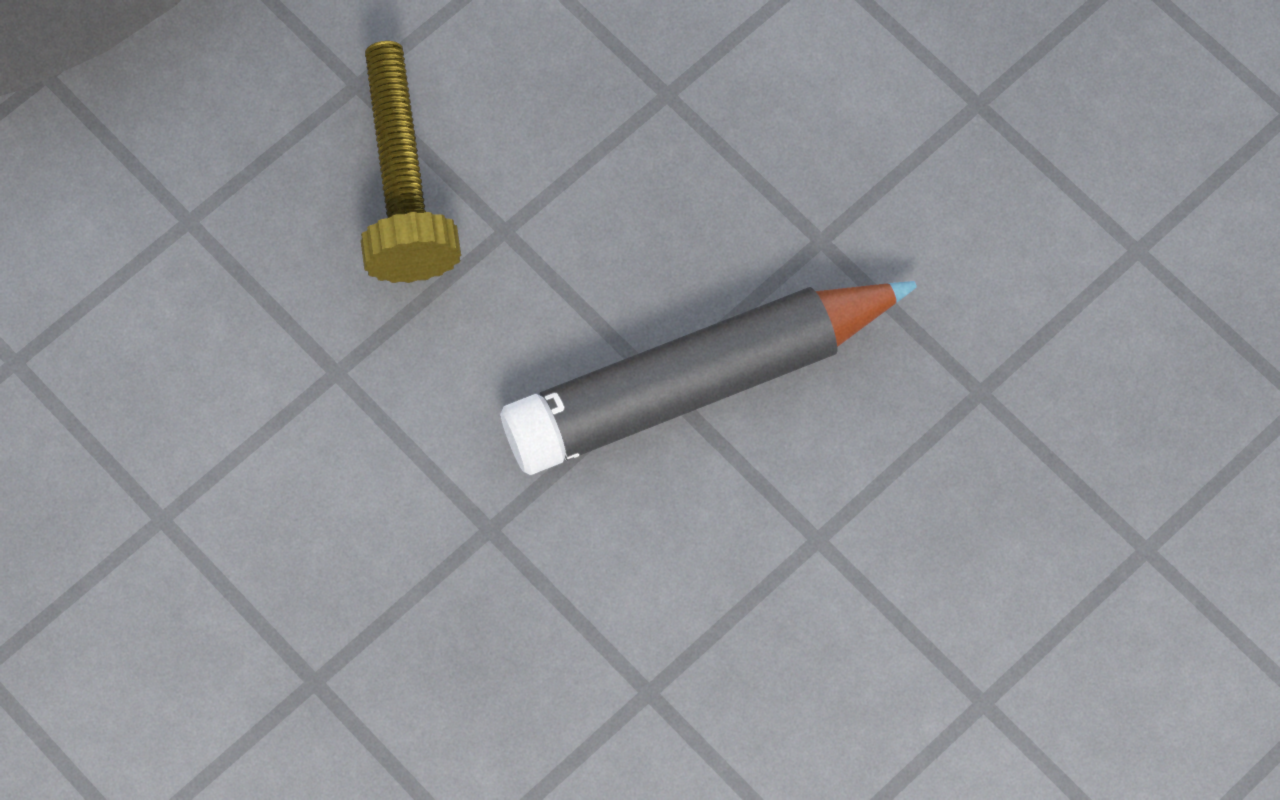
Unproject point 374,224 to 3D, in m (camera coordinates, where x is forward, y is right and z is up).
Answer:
(0.629, -0.052, 0.034)

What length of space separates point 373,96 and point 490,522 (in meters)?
0.090

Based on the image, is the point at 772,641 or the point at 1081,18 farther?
the point at 1081,18

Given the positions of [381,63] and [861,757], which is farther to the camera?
[381,63]

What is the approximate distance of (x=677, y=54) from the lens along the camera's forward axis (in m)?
0.661

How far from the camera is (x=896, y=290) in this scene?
0.632 meters

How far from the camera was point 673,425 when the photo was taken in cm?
63.1

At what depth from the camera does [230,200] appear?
64.8 cm

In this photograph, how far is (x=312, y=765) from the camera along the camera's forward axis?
1.986 ft

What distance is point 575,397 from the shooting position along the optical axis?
24.33 inches

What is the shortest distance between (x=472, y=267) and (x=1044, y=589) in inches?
5.10

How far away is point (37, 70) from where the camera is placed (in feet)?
2.095

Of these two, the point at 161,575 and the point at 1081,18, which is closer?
the point at 161,575

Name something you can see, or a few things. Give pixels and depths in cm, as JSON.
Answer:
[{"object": "bolt", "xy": [407, 222], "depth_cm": 62.6}]

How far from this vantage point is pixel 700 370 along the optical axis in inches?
24.44

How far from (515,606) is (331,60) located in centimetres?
12.3

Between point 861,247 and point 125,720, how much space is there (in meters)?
0.172

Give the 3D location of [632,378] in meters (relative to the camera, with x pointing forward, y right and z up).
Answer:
(0.619, -0.001, 0.004)
